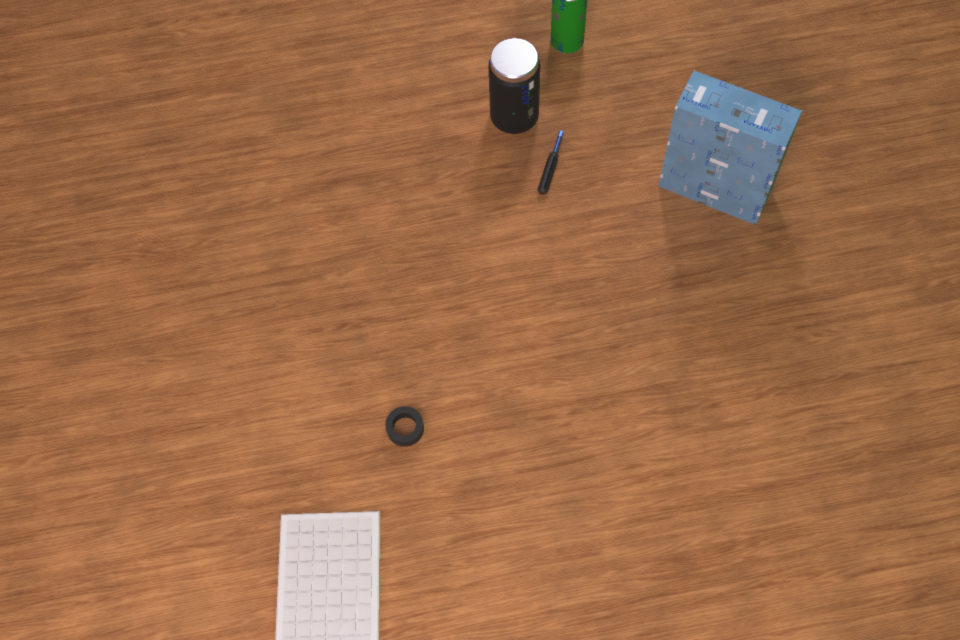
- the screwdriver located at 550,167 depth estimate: 174 centimetres
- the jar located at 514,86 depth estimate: 167 centimetres
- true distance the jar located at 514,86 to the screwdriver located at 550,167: 14 centimetres
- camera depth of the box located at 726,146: 157 centimetres
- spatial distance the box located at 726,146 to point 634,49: 34 centimetres
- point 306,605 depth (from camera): 148 centimetres
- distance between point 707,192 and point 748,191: 7 centimetres
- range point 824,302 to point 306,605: 82 centimetres
